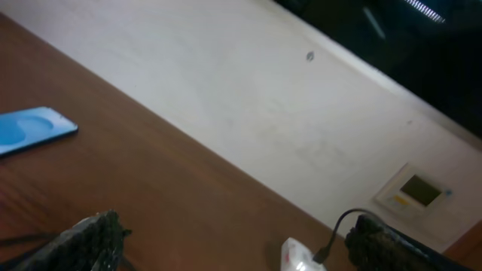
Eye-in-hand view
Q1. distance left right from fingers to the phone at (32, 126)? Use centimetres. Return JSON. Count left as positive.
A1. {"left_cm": 32.0}

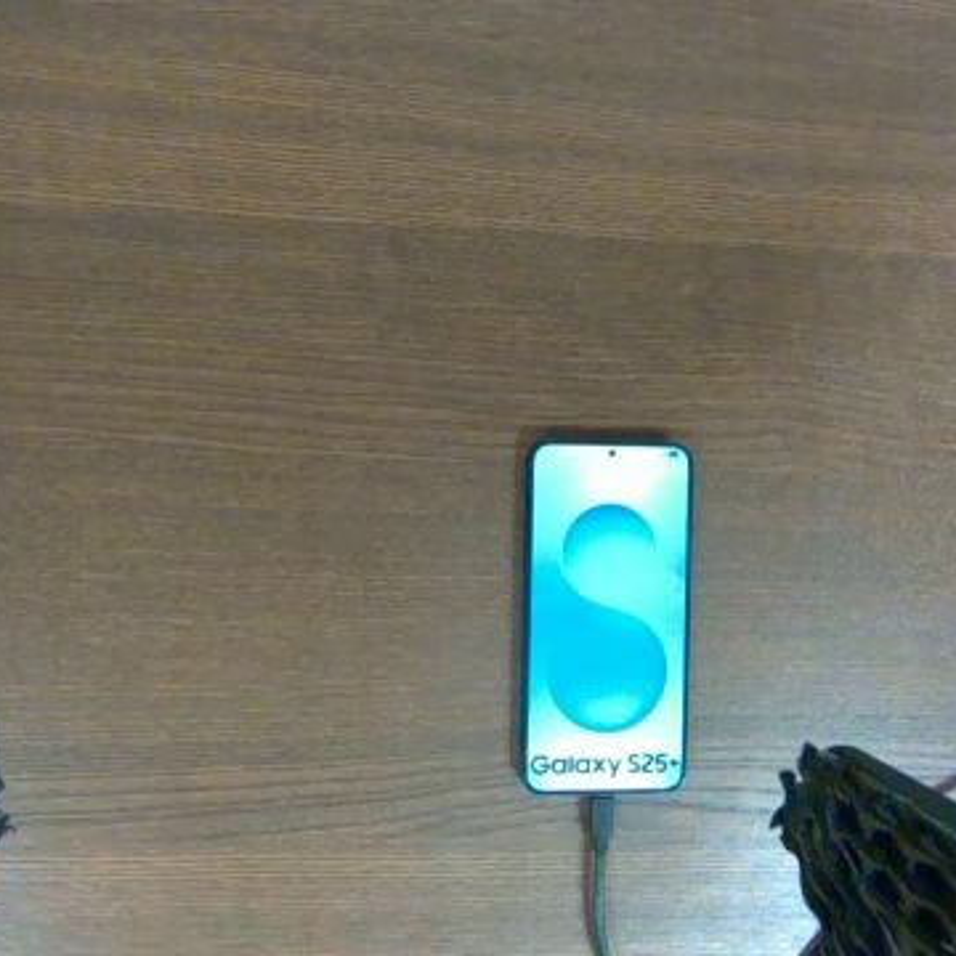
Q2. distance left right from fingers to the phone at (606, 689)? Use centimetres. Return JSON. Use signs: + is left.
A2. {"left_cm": -8.8}

